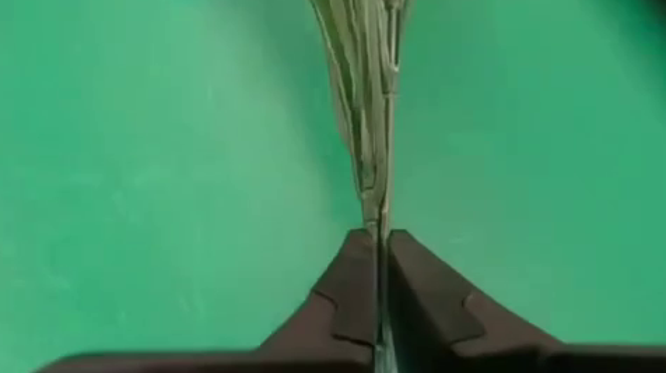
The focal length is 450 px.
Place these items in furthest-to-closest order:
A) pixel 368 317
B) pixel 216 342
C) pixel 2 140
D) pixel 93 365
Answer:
pixel 2 140, pixel 216 342, pixel 368 317, pixel 93 365

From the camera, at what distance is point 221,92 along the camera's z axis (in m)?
0.203

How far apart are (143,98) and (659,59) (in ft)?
0.777

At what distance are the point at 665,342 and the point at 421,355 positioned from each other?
15.0 centimetres

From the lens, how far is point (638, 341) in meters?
0.170

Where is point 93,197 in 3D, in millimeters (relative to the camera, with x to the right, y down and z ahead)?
(-100, 5, 187)

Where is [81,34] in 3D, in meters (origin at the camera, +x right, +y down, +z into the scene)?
(-0.121, -0.073, 0.214)

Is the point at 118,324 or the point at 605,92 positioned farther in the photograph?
the point at 605,92

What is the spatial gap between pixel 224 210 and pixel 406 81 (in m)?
0.098

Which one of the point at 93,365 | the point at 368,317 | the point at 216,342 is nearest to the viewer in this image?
the point at 93,365

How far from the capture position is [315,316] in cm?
6.6

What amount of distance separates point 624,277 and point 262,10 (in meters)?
0.195

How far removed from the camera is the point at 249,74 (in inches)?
8.13

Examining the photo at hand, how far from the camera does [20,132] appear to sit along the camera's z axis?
197mm

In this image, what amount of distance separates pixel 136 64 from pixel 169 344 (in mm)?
126

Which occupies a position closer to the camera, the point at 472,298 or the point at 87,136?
the point at 472,298

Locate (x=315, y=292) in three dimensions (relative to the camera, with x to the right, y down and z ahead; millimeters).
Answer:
(-3, 17, 74)

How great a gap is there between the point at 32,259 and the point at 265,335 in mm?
99

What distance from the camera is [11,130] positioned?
0.197 meters

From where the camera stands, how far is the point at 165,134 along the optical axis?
0.197 meters

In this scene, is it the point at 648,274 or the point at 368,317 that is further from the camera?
the point at 648,274

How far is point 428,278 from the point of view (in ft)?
0.260

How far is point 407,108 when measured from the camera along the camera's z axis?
201mm
